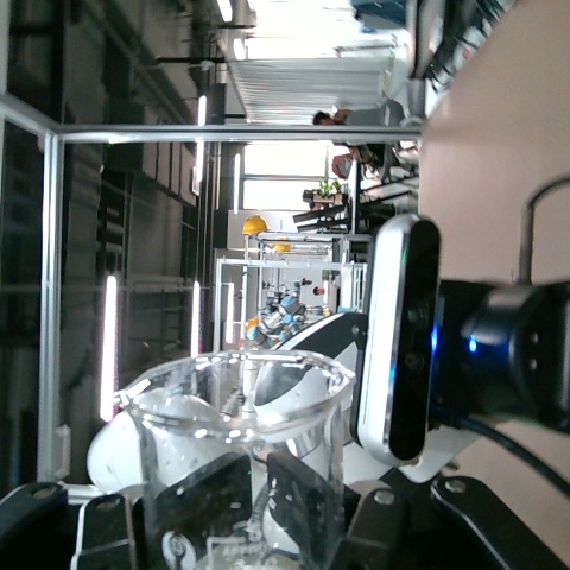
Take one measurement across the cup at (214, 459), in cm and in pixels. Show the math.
True span ~ 4.6 cm
Edge pixels: (141, 461), (340, 458)
Apparent span = sqrt((340 - 141)**2 + (461 - 458)**2) = 199 px
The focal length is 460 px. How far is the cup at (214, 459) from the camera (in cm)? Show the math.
Depth = focal length * true span / apparent span = 460 * 4.6 / 199 = 10.6 cm
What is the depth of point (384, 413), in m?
0.22
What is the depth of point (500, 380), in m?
0.22
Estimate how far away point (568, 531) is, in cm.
55.1
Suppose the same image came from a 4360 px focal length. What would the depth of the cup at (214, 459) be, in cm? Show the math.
Depth = focal length * true span / apparent span = 4360 * 4.6 / 199 = 100.8 cm
